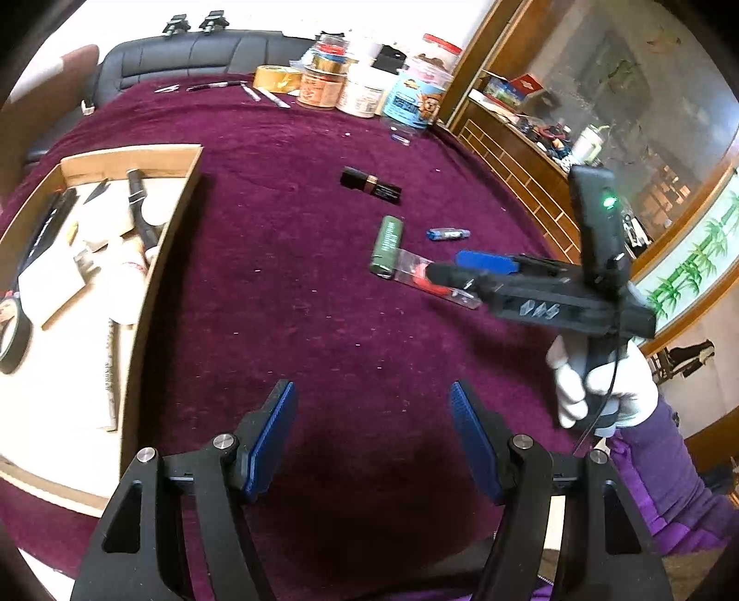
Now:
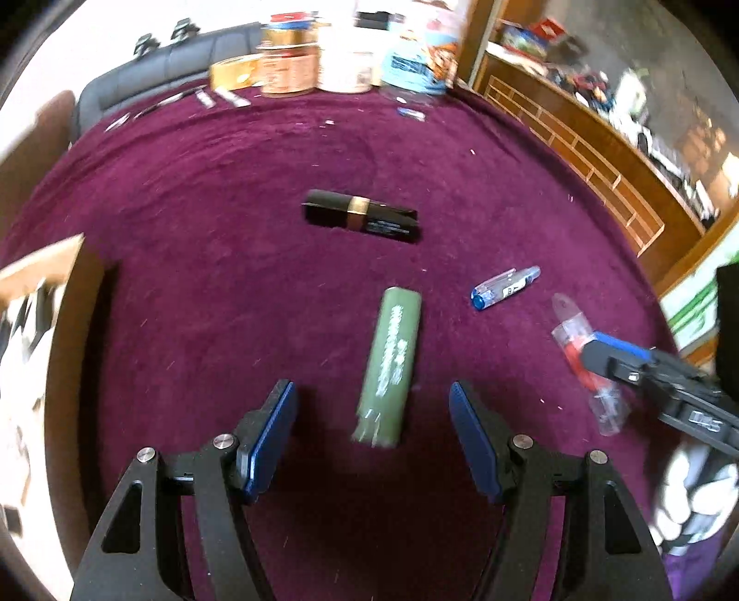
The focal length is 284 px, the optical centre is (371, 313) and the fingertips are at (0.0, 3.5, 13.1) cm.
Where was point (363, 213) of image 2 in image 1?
[374, 183]
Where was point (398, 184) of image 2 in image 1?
[390, 178]
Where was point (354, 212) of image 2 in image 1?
[370, 182]
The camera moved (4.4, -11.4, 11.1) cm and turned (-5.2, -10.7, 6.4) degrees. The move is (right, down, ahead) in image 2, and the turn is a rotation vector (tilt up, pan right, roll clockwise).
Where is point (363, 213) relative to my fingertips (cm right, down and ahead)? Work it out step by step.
In image 1: (374, 183)
Lens distortion: too large to triangulate
Depth by eye ≈ 16.7 cm
Right of the camera ≈ -0.4 cm
Down from the camera ≈ -6.1 cm
Offset = (right, down, depth) - fingertips = (-0.4, -6.1, 16.7) - (0.0, 3.5, 13.1) = (-0.4, -9.6, 3.6) cm
Is that point where the fingertips would close? no
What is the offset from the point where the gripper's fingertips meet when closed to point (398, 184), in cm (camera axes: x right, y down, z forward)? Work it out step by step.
In image 1: (390, 178)
Lens distortion: too large to triangulate
Depth by eye ≈ 21.3 cm
Right of the camera ≈ 2.3 cm
Down from the camera ≈ -10.5 cm
Offset = (right, down, depth) - fingertips = (2.3, -10.5, 21.3) - (0.0, 3.5, 13.1) = (2.3, -14.0, 8.2) cm
Is that point where the fingertips would close? no
